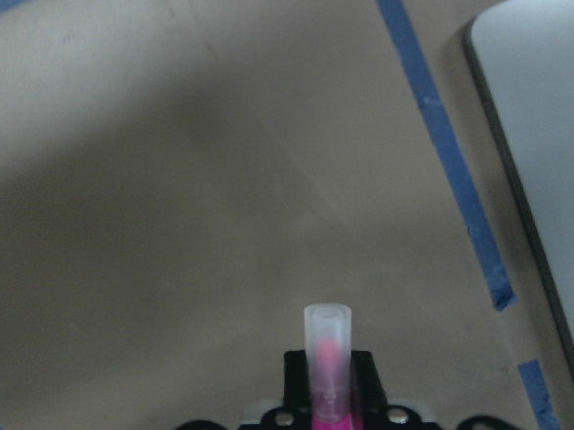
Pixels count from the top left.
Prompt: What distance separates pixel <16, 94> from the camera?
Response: Roughly 17.4 cm

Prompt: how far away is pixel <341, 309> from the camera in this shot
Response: Roughly 14.5 cm

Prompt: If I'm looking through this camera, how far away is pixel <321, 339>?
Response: Roughly 14.1 cm

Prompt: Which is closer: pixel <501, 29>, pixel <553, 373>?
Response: Pixel <501, 29>

